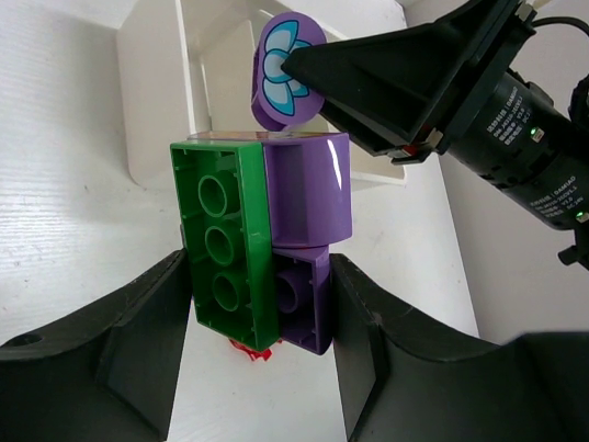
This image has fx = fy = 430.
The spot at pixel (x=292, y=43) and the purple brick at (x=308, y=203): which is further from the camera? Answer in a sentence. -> My answer is the spot at pixel (x=292, y=43).
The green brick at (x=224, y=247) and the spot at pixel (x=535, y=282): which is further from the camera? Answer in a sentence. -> My answer is the spot at pixel (x=535, y=282).
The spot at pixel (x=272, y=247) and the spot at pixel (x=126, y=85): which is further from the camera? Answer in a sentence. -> My answer is the spot at pixel (x=126, y=85).
